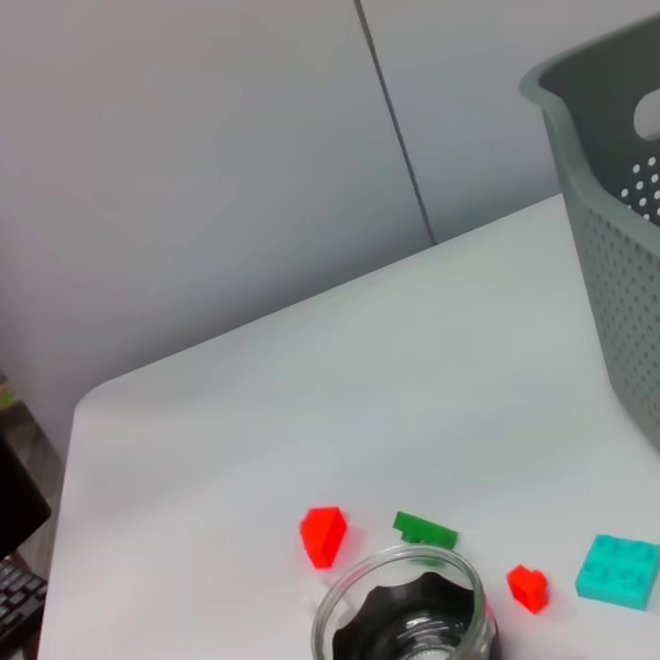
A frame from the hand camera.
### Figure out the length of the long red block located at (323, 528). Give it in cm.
3.3

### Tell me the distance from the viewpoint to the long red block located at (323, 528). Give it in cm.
45.7

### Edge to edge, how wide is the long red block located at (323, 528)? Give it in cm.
2.2

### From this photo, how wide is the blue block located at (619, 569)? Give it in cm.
3.2

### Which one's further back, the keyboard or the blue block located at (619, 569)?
keyboard

